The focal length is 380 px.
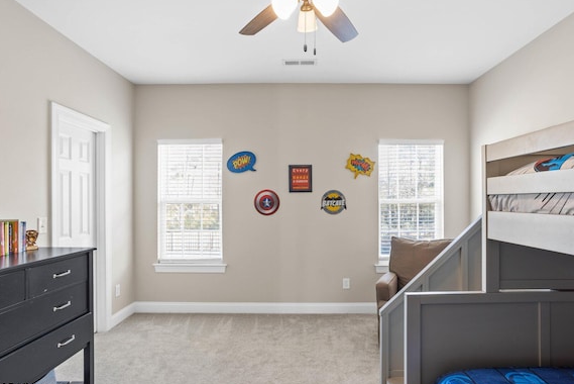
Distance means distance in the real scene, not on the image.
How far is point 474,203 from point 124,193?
3.93 meters

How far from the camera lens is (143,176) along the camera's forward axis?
14.9 ft

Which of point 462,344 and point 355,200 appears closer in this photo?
point 462,344

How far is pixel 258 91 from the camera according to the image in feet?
14.7

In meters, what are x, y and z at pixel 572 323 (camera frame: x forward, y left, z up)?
(1.80, -1.37, -0.63)

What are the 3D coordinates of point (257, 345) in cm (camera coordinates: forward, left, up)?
(346, 26, -137)

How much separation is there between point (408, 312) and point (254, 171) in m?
2.96

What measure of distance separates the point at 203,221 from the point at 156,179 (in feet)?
2.40

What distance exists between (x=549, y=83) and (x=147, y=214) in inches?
165

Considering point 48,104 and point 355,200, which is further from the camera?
point 355,200

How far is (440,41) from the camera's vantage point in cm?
326

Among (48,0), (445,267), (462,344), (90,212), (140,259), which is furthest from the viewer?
(140,259)

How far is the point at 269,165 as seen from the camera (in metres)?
4.45

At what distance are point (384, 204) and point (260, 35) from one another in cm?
236

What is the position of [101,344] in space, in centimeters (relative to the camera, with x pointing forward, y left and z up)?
(355, 168, -138)

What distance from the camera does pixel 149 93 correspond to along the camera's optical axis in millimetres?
4534

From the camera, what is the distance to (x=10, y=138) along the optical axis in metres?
2.65

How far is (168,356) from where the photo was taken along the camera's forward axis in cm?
325

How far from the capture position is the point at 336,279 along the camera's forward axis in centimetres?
441

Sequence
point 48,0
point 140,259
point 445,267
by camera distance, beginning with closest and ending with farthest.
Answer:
point 445,267
point 48,0
point 140,259

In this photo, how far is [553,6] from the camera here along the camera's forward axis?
8.62ft

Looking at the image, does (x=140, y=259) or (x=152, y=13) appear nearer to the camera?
(x=152, y=13)

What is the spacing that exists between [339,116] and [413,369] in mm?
3176
